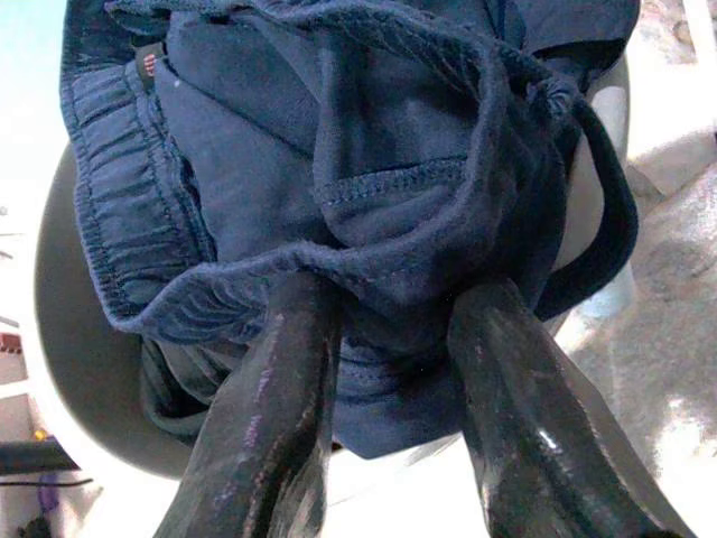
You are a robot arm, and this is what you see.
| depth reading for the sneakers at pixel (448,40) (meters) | no sneakers visible |
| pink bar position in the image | not visible |
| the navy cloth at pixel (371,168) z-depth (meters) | 0.109 |
